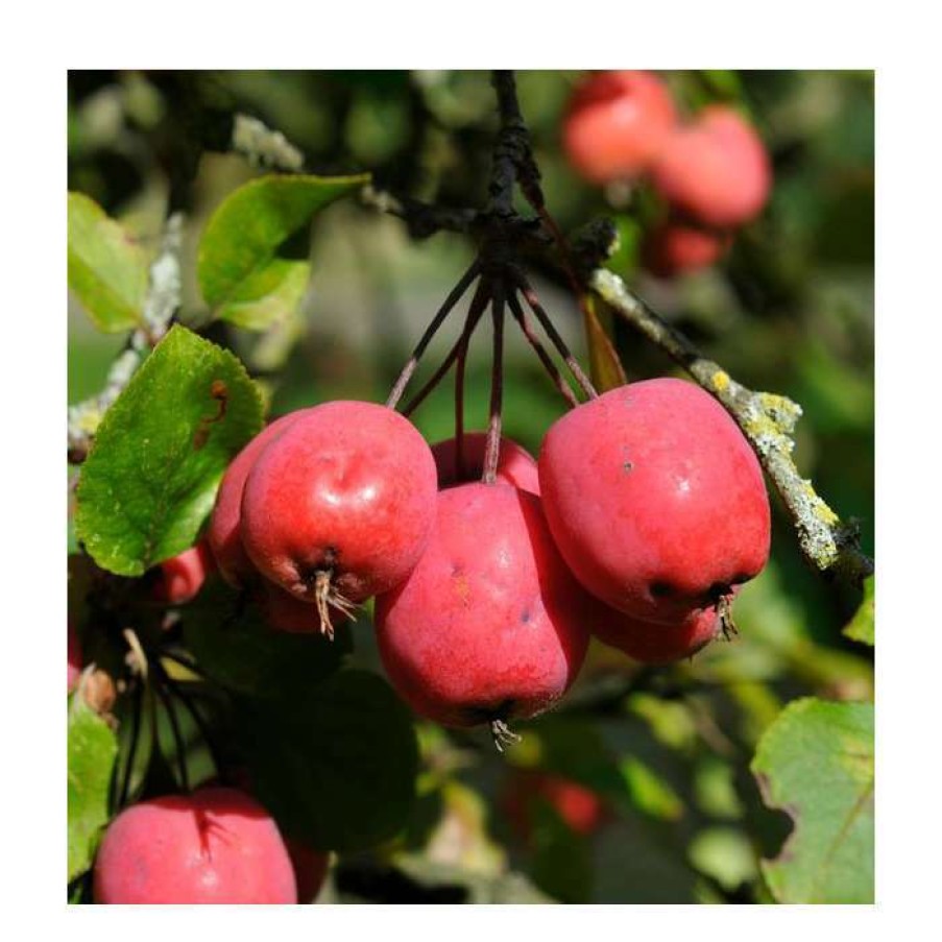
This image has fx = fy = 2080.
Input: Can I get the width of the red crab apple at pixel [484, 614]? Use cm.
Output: 3.0
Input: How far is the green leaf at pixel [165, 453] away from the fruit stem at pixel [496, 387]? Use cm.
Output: 5.3
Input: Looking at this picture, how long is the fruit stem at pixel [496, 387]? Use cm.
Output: 3.0
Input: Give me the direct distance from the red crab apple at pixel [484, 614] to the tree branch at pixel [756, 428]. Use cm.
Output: 5.1
